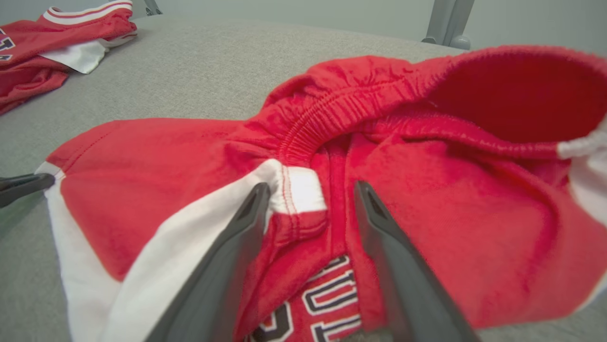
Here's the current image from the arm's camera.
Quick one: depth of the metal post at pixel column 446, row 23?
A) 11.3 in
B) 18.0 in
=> B
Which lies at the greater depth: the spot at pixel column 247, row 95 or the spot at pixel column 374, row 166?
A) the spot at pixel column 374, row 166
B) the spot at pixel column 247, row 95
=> B
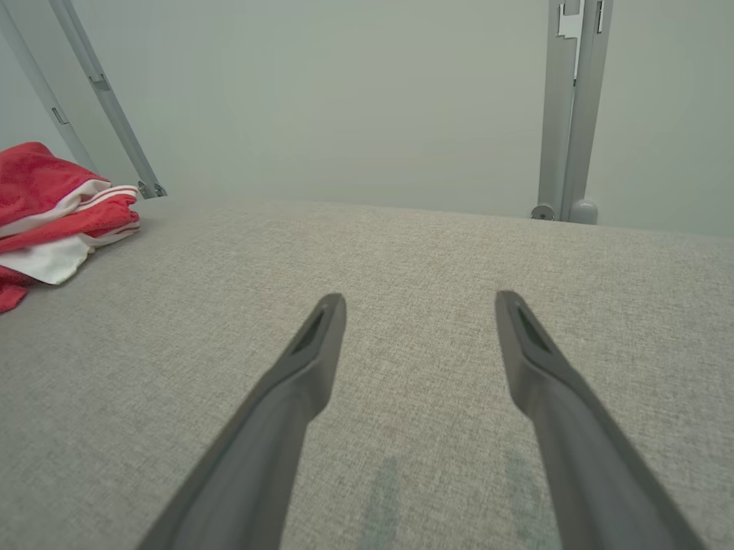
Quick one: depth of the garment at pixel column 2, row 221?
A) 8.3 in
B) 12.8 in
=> B
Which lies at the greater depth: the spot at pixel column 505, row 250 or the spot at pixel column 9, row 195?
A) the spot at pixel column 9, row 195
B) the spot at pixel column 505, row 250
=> A
